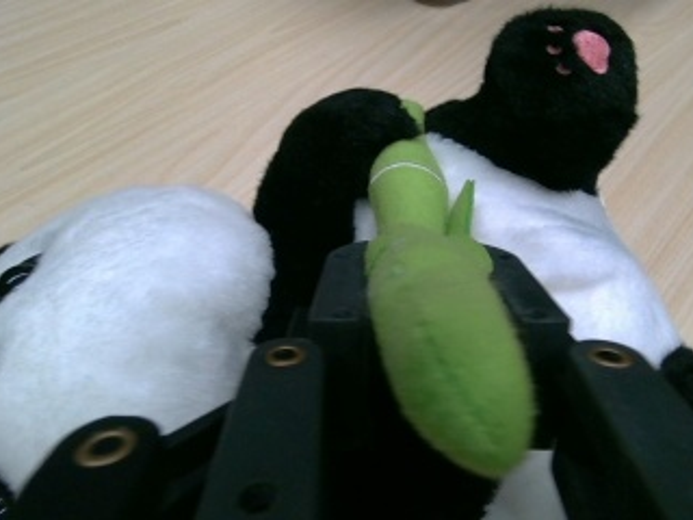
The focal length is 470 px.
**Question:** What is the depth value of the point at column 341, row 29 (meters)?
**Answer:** 0.334 meters.

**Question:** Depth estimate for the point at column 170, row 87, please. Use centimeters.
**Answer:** 30.0 centimeters.

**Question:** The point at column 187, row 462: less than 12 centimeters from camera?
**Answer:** Yes.

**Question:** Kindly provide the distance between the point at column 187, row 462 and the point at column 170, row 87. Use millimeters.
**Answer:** 285 millimeters.

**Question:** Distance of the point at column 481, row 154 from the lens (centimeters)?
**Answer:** 12.4 centimeters.

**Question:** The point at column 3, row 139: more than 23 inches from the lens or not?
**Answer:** No.

